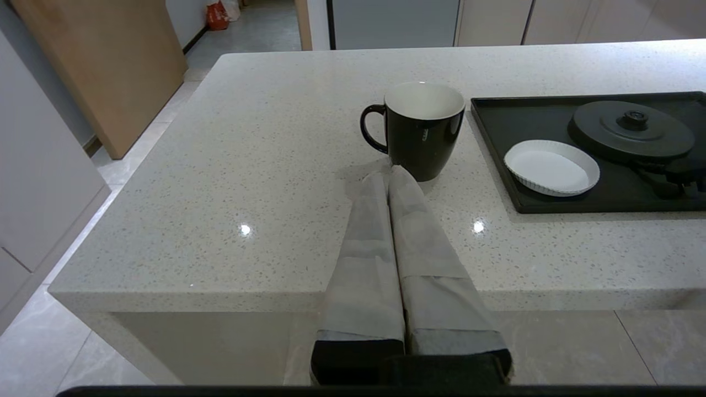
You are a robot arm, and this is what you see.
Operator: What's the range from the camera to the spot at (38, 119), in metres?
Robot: Roughly 1.434 metres.
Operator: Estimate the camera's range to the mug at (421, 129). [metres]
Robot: Approximately 0.387 metres.
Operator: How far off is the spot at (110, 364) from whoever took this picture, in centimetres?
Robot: Approximately 121.6 centimetres.
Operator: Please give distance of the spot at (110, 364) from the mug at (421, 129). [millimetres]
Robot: It comes to 1390 millimetres.
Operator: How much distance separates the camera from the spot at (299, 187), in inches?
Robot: It's roughly 18.0 inches from the lens.
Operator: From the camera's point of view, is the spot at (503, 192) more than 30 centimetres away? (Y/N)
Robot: Y
